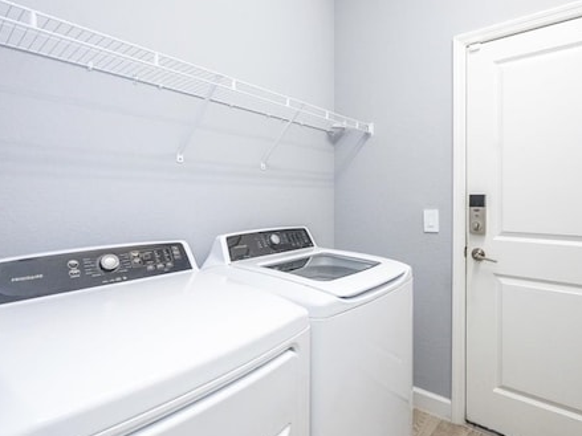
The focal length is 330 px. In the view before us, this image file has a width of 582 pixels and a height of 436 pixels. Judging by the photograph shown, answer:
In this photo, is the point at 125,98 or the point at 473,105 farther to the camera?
the point at 473,105

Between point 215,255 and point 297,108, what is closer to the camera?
point 215,255

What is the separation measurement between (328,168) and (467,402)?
171 centimetres

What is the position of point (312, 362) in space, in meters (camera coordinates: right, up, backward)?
(0.07, -0.43, -1.02)

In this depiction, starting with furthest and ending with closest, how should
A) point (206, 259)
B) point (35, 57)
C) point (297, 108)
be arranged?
point (297, 108), point (206, 259), point (35, 57)

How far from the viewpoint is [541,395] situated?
167cm

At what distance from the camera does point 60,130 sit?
4.15 ft

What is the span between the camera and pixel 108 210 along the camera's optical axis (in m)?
1.39

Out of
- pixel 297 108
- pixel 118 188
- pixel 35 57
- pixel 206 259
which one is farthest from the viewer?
pixel 297 108

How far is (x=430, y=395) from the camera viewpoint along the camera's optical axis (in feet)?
6.78

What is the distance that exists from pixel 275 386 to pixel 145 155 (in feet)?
3.58

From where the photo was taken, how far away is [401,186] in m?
2.12

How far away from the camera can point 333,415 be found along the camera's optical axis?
1.05 metres

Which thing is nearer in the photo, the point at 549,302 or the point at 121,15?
the point at 121,15

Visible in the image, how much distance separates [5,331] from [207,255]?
0.89 meters

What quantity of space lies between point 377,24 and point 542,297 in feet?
6.46

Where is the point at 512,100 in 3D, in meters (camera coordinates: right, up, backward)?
(1.22, 0.65, -1.66)

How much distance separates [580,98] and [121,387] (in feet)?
6.90

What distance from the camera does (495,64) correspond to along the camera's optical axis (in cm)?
170

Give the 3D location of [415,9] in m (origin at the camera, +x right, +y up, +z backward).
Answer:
(0.81, 1.34, -1.97)

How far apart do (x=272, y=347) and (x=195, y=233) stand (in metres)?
0.93

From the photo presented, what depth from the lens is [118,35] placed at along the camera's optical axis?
136cm

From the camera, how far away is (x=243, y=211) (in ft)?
6.13
